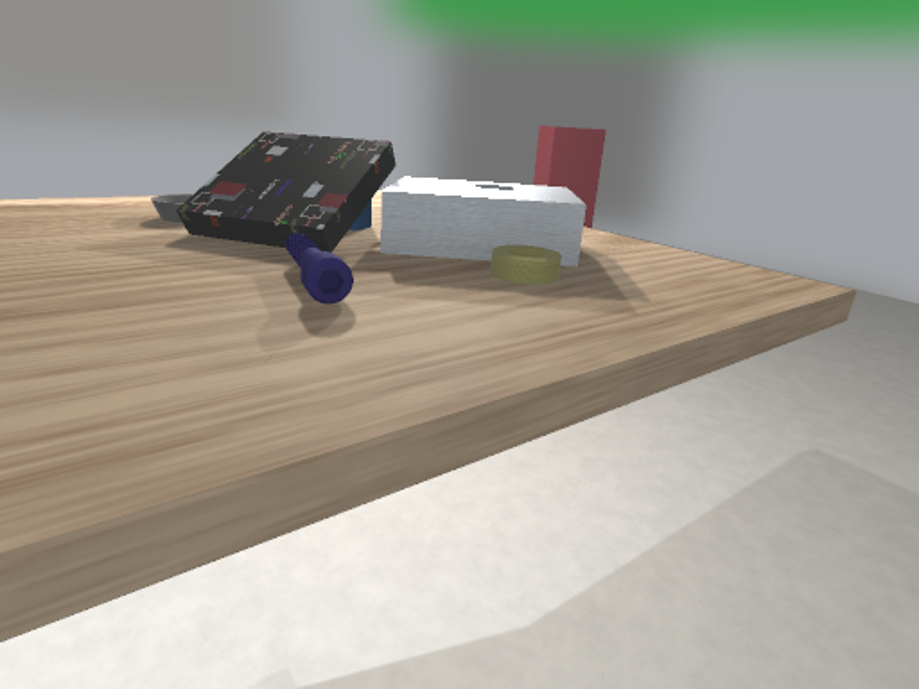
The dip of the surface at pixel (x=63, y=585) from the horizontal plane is 90 degrees.
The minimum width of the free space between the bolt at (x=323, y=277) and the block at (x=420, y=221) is 2.8 in.
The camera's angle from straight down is 68 degrees.
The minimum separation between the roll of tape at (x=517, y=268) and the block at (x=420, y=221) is 0.5 in.
